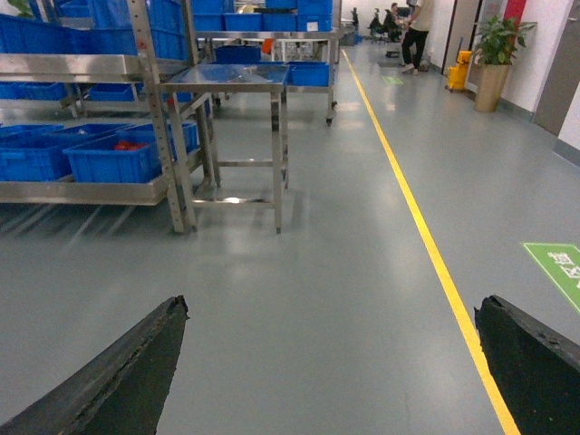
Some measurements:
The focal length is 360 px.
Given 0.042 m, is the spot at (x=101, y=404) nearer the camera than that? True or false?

false

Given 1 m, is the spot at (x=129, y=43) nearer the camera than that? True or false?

false

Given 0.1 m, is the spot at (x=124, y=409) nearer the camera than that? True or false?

true

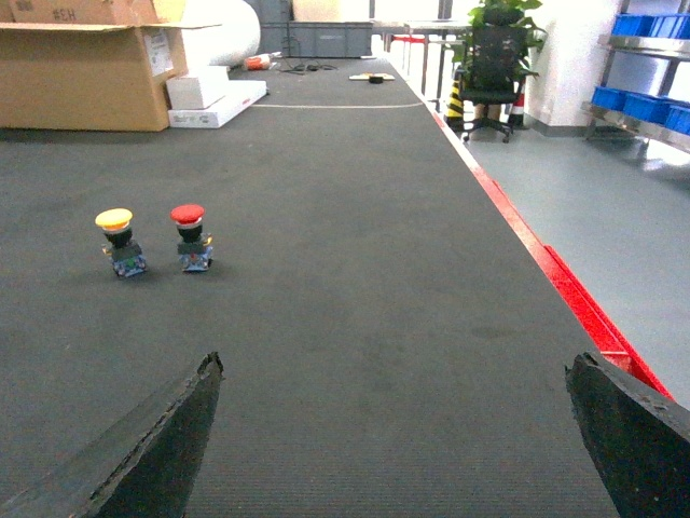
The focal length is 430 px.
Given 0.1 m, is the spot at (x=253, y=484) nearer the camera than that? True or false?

false

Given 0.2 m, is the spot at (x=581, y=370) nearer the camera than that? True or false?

true

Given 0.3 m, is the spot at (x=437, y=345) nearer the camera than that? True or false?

false

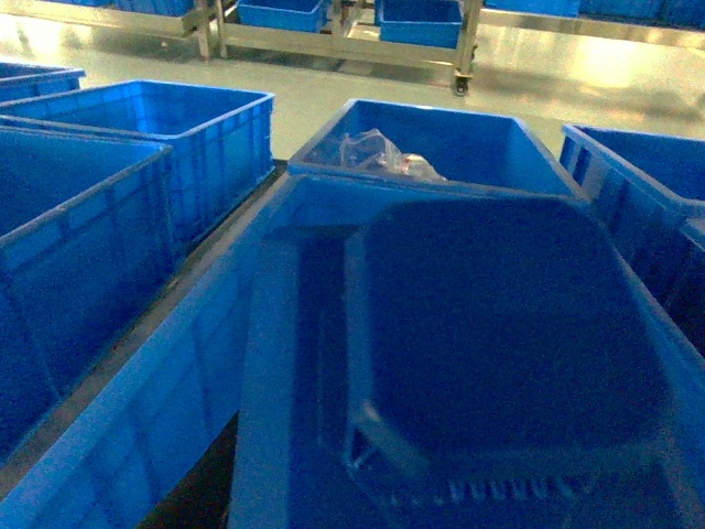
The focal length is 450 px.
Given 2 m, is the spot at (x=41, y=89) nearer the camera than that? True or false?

true

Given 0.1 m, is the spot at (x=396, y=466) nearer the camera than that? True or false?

true

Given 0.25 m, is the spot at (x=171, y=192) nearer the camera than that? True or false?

false

